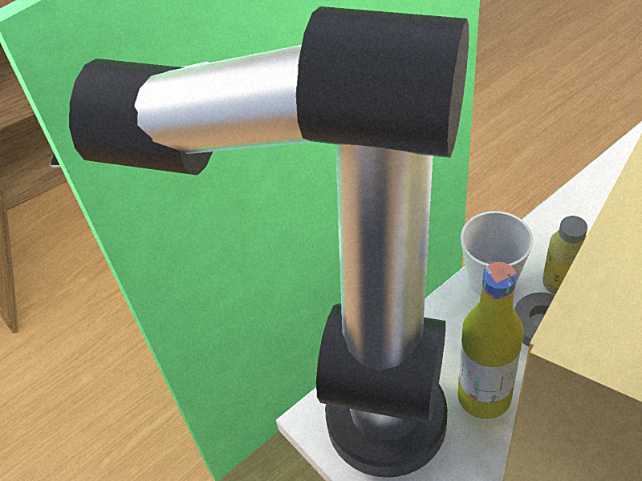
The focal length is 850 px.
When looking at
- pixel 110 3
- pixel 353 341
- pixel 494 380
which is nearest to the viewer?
pixel 353 341

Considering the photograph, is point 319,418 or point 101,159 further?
point 319,418

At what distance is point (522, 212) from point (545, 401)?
151.2 centimetres

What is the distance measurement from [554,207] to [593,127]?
4.247 ft

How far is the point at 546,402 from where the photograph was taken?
684mm

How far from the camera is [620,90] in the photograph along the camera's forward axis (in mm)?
2380

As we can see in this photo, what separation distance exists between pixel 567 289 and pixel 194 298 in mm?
785

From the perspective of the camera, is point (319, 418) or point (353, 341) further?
point (319, 418)

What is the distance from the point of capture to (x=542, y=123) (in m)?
2.330

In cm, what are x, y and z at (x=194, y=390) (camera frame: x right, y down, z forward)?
(-22.4, 26.7, 151.0)

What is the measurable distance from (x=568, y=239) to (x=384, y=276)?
1.084ft

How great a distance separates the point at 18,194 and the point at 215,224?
1.257 meters

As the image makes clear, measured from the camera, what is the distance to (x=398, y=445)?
0.892 metres

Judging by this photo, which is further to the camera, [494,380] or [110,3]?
[110,3]

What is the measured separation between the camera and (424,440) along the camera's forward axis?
892mm

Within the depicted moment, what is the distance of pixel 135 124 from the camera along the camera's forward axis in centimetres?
77.3

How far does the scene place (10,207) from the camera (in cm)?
231.0

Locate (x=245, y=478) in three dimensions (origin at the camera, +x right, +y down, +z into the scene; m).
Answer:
(-0.157, 0.498, 1.778)

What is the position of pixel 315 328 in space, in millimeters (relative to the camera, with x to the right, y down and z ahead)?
(-10, 173, 1680)

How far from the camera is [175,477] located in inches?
70.64

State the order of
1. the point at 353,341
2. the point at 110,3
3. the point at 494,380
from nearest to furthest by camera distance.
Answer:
the point at 353,341
the point at 494,380
the point at 110,3

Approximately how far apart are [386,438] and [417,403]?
0.388 ft

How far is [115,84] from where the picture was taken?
0.780m
